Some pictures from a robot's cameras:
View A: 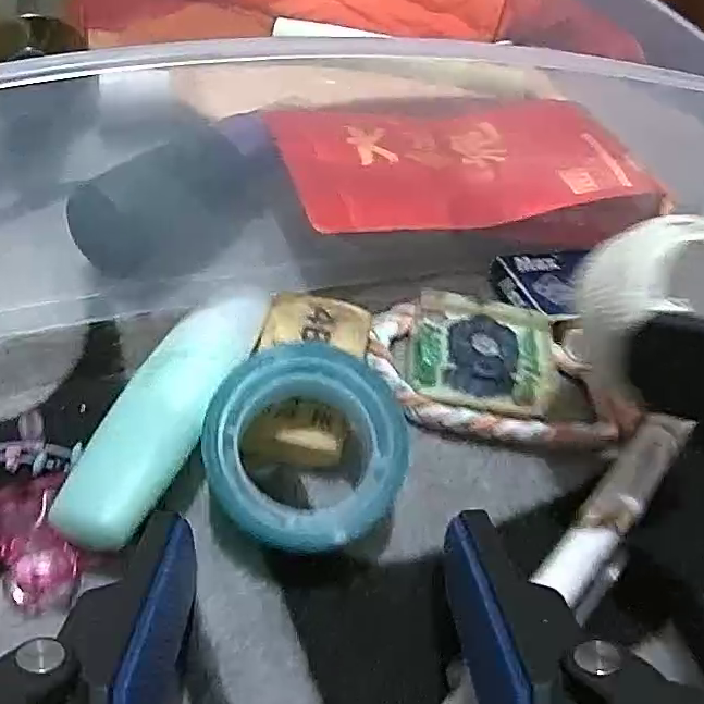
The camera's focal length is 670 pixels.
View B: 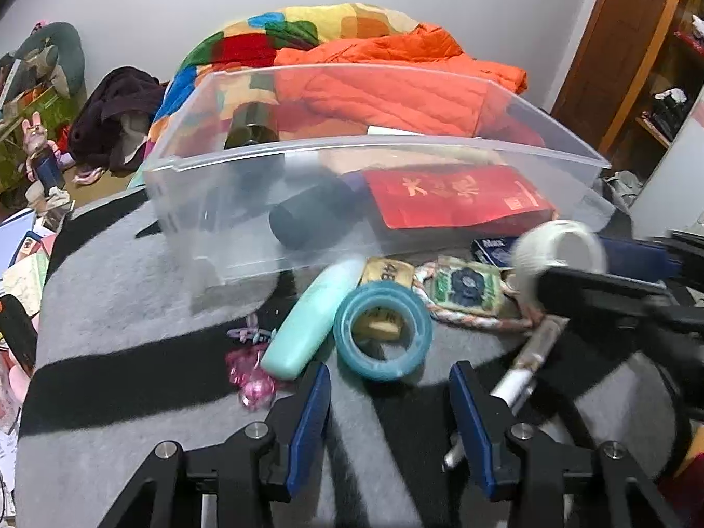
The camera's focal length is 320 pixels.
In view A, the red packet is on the right.
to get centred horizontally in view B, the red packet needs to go left.
